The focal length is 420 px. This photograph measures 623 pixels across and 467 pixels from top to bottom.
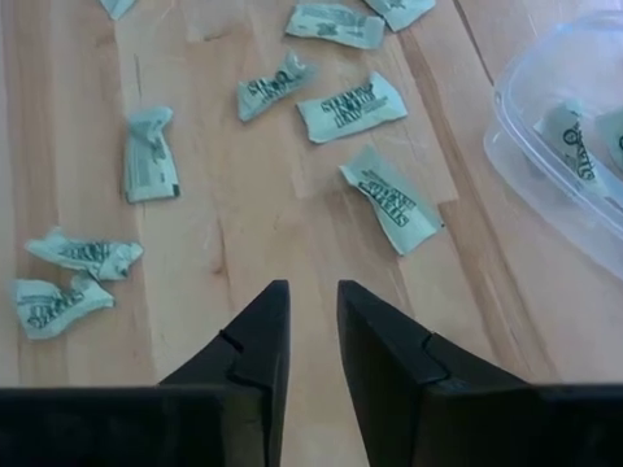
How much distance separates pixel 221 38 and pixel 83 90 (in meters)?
0.093

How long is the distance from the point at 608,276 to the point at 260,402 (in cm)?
23.5

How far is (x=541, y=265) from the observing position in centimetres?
22.7

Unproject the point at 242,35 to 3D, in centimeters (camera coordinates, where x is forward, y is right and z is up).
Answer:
(27.0, -4.5, 12.8)

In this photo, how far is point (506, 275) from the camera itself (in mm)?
225

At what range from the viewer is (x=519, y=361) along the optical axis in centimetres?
21.2

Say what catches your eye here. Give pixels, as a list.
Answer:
- clear plastic tub [518, 156]

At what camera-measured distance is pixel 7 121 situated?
0.814 feet

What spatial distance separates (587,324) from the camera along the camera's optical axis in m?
0.219

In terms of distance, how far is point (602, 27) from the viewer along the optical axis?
274 mm

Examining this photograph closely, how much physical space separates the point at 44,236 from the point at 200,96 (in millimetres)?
121

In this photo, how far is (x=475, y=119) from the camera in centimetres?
25.3

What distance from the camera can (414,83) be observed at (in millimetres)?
260

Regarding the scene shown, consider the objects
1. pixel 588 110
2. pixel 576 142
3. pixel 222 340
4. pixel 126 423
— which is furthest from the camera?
pixel 588 110

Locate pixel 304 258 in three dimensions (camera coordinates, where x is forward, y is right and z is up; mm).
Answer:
(225, -4, -13)

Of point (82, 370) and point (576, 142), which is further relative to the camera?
point (576, 142)

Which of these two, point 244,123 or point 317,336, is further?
point 244,123

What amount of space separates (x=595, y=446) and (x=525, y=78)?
0.272 metres
